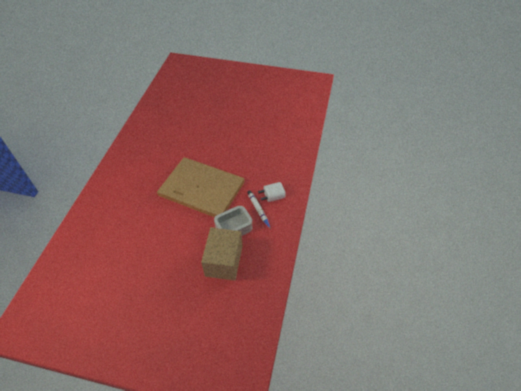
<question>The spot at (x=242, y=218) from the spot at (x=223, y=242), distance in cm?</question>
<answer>11.7 cm.</answer>
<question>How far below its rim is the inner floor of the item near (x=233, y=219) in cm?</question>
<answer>2.4 cm.</answer>
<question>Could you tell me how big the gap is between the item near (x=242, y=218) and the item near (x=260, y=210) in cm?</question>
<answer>2.8 cm.</answer>
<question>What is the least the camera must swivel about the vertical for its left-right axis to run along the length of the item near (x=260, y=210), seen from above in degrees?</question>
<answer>65 deg.</answer>
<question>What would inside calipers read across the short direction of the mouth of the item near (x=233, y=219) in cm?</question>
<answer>4.5 cm.</answer>
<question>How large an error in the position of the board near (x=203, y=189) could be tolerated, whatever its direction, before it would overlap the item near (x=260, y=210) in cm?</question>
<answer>2.1 cm.</answer>
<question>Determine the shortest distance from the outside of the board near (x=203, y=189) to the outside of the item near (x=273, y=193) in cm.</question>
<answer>4.6 cm.</answer>
